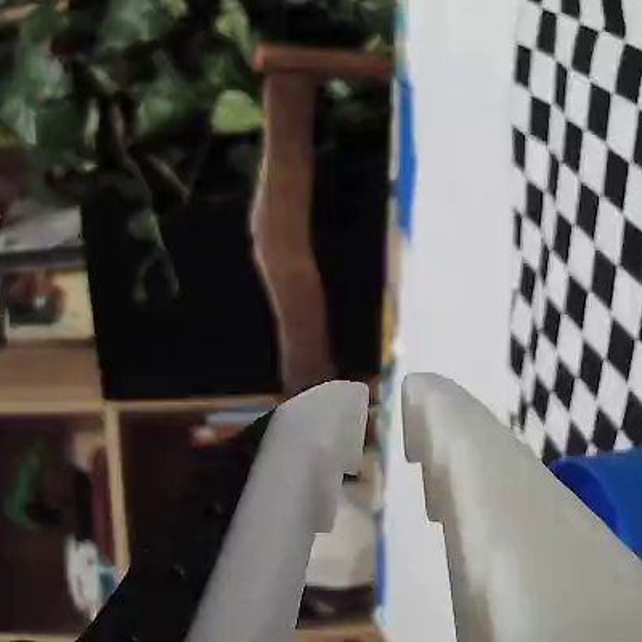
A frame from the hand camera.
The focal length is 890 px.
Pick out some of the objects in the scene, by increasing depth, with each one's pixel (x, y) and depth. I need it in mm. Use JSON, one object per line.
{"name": "wooden chair", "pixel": [281, 207], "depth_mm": 881}
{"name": "wooden shelf", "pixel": [195, 403], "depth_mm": 1424}

